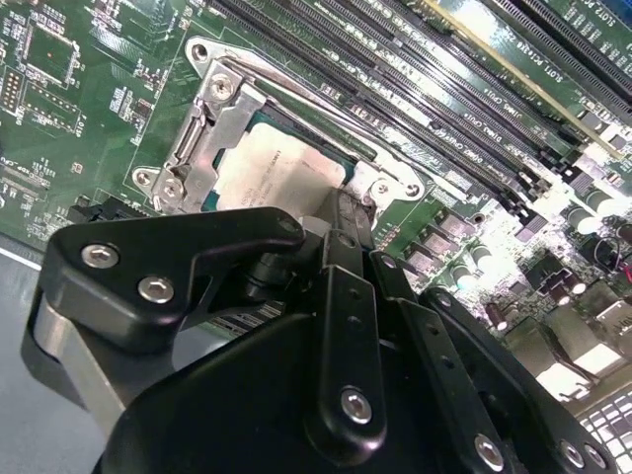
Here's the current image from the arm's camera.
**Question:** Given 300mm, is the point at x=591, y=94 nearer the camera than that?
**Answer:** Yep.

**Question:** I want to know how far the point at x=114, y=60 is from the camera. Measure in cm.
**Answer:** 14.0cm.

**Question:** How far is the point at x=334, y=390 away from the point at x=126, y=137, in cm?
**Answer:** 13.4cm.

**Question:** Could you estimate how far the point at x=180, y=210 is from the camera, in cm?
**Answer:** 16.1cm.

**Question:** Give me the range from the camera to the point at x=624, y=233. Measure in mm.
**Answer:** 164mm.

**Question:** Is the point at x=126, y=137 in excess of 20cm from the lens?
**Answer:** Nope.

